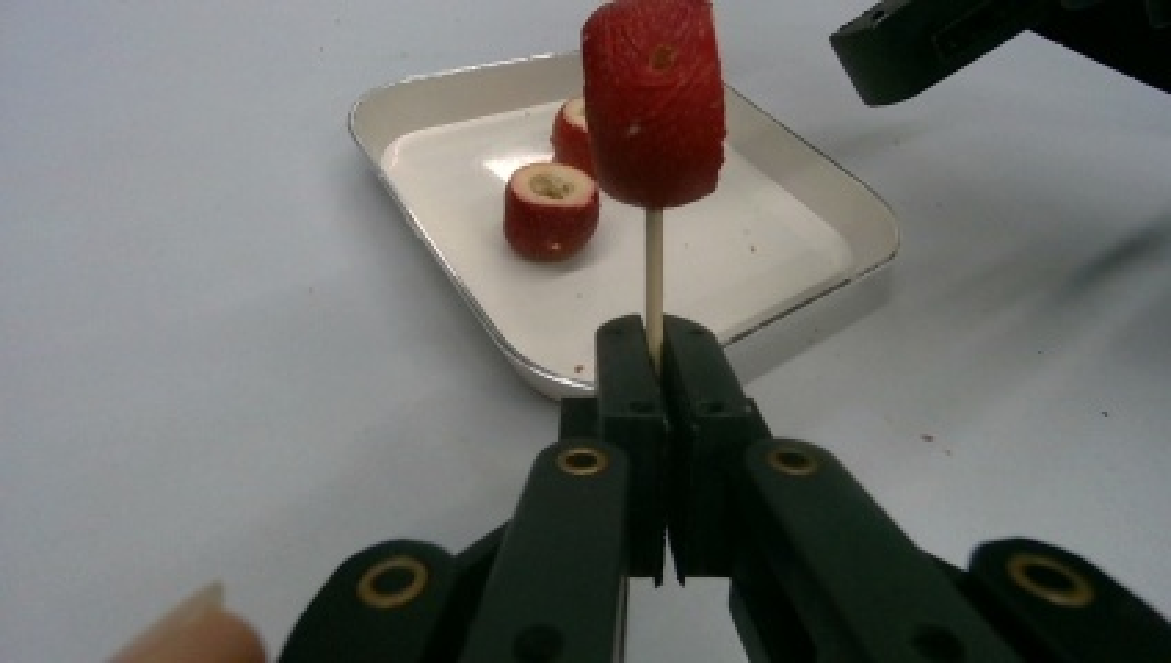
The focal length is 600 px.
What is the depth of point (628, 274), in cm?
18.9
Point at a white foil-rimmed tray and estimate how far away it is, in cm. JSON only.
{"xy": [791, 230], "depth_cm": 21.7}
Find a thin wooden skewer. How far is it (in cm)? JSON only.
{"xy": [653, 338], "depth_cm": 8.8}
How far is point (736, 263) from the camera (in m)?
0.200
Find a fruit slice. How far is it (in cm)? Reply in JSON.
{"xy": [550, 194], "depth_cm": 18.8}
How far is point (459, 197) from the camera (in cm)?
20.2
